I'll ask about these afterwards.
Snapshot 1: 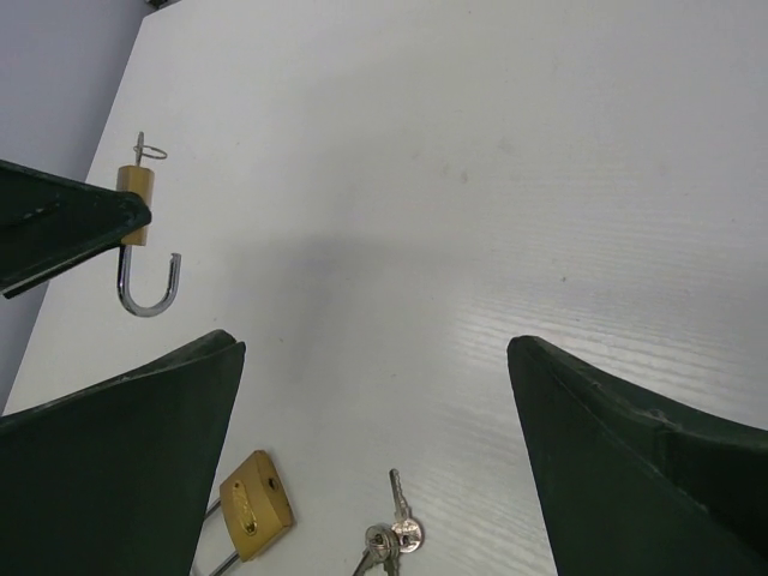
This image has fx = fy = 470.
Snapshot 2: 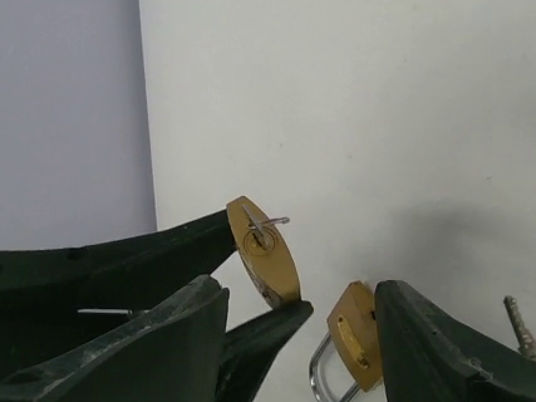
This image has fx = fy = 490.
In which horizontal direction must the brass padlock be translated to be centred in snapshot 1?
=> right
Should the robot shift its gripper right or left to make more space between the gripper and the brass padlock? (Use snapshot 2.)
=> left
